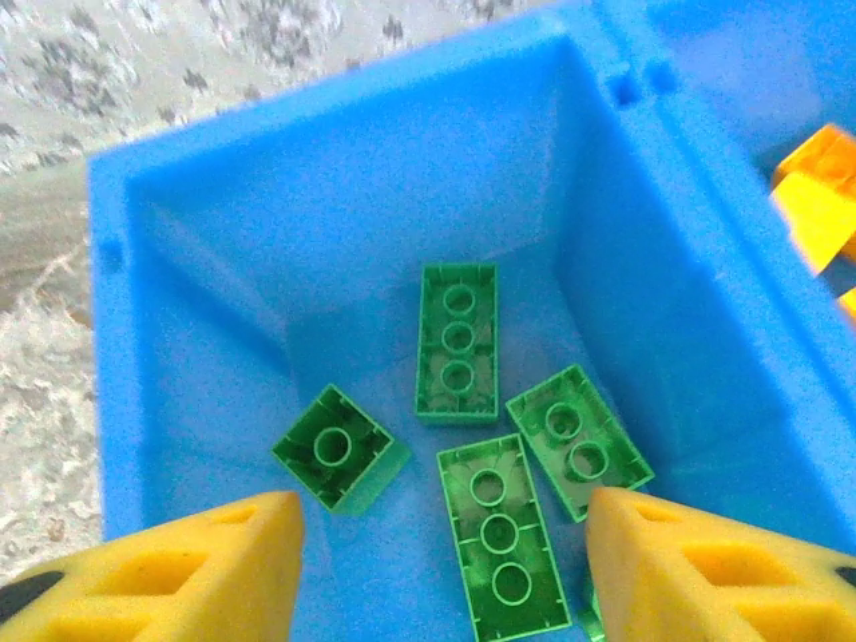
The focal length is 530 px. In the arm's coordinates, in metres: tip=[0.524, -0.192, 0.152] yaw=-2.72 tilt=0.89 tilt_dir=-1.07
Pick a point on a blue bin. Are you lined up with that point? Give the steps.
Blue bin: at (542, 143)
Going straight down, the gripper lands at: (470, 542)
Offset right in the picture ≈ 0.030 m
Offset up in the picture ≈ 0.126 m
Picture right, in the arm's axes = (cos(yaw), sin(yaw)) = (cos(-2.72), sin(-2.72)) = (-0.912, -0.409)
Picture up, in the arm's axes = (-sin(yaw), cos(yaw)) = (0.409, -0.912)
Move = offset right × picture right + offset up × picture up = 0.030 × (-0.912, -0.409) + 0.126 × (0.409, -0.912) = (0.024, -0.127) m
Target = tip + move = (0.524, -0.192) + (0.024, -0.127) = (0.548, -0.319) m
Distance to move = √(0.024² + (-0.127)²) = 0.129 m
Lined up (within 0.02 m)? 0.129 ≥ 0.02, so no
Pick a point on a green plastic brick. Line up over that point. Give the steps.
Green plastic brick: at (512, 587)
Going straight down, the gripper lands at: (470, 542)
Offset right in the picture ≈ 0.014 m
Offset up in the picture ≈ -0.014 m
Picture right, in the arm's axes = (cos(yaw), sin(yaw)) = (cos(-2.72), sin(-2.72)) = (-0.912, -0.409)
Picture up, in the arm's axes = (-sin(yaw), cos(yaw)) = (0.409, -0.912)
Move = offset right × picture right + offset up × picture up = 0.014 × (-0.912, -0.409) + (-0.014) × (0.409, -0.912) = (-0.018, 0.007) m
Target = tip + move = (0.524, -0.192) + (-0.018, 0.007) = (0.506, -0.185) m
Distance to move = √((-0.018)² + 0.007²) = 0.019 m
Lined up already (within 0.02 m)? 0.019 < 0.02, so yes
